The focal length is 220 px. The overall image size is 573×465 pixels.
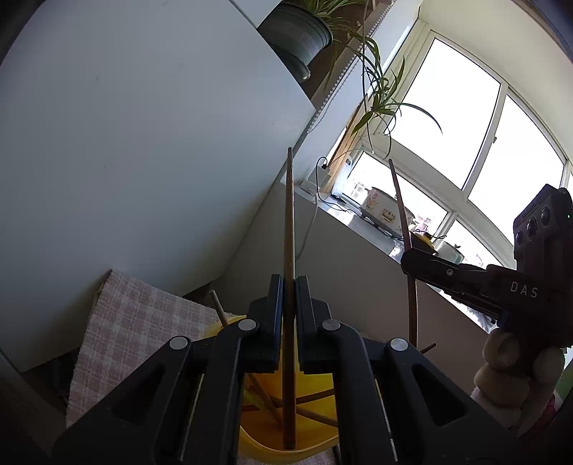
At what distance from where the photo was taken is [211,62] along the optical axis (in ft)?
0.582

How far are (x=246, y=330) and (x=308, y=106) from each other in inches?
19.64

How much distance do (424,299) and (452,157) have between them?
108.6 centimetres

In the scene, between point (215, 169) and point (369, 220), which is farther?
point (369, 220)

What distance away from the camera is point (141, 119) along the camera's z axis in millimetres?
156

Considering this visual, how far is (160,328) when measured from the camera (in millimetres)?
240

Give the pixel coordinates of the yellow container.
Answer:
[270,437]

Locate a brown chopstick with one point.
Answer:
(288,229)

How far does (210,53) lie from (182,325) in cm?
34.4

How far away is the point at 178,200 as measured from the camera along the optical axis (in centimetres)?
28.3

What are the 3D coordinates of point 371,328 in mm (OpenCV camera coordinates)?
(233, 276, 526)

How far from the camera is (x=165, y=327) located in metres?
0.247

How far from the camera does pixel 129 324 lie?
0.210m

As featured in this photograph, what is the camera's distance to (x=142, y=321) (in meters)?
0.229

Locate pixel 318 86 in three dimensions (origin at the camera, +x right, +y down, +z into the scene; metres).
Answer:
(0.080, -0.355, 0.467)

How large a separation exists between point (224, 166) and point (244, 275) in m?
0.356

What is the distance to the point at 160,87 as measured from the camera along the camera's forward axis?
5.88 inches

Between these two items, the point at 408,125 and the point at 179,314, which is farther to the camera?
the point at 408,125

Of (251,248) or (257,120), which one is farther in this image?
(251,248)
